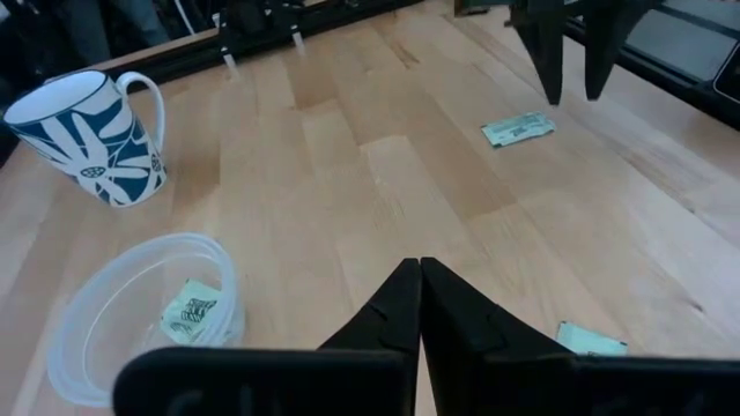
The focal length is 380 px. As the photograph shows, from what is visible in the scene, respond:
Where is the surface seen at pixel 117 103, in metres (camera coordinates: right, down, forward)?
(-0.220, -0.094, 0.318)

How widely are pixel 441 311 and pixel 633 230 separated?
22.8 centimetres

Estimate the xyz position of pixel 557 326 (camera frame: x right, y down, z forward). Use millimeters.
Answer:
(105, 65, 212)

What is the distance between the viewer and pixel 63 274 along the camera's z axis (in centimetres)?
32.0

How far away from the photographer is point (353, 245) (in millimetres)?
279

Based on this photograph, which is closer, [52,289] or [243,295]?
[243,295]

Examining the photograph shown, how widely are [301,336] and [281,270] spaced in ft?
0.188

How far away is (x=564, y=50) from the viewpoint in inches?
16.42

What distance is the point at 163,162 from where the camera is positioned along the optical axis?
415mm

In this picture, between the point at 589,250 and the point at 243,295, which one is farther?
the point at 243,295

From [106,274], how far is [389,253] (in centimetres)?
18.6

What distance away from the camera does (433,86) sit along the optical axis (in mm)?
413

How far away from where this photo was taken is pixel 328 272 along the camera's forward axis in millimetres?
267

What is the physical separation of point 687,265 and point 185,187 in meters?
0.409

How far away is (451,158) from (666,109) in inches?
7.41

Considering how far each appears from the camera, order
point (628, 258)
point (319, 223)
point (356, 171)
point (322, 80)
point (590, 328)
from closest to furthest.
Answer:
point (590, 328) < point (628, 258) < point (319, 223) < point (356, 171) < point (322, 80)

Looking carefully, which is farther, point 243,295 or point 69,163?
point 69,163

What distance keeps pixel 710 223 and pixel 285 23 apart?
57.7cm

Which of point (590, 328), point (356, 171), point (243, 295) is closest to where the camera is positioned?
point (590, 328)

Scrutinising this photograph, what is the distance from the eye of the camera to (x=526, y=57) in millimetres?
423

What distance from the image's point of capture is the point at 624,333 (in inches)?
7.99

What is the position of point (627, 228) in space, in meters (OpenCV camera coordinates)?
(0.169, 0.010, 0.246)

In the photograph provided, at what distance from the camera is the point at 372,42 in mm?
523
